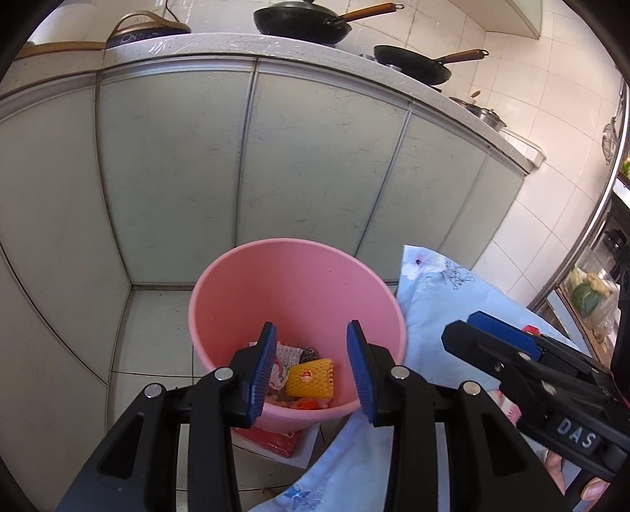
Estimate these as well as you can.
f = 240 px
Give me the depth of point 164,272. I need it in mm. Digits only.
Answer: 674
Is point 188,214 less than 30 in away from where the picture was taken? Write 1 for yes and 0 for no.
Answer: 1
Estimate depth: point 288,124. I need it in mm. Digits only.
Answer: 482
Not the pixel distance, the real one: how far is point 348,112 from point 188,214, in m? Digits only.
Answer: 0.481
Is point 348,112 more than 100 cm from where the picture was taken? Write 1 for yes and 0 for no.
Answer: 0
